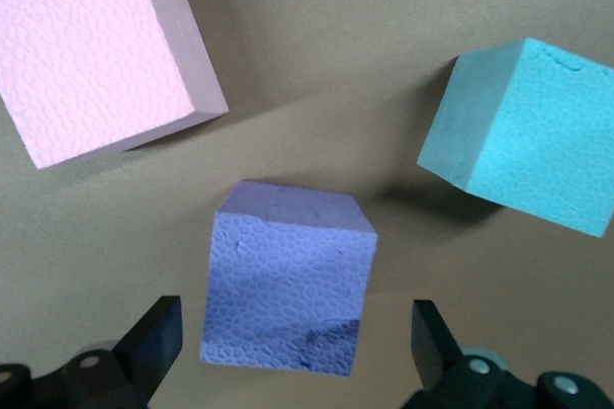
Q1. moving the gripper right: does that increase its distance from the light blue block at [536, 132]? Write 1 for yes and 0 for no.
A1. 0

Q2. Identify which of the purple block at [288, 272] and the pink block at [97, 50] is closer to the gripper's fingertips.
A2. purple block

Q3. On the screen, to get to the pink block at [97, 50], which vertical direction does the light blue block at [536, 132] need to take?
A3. up

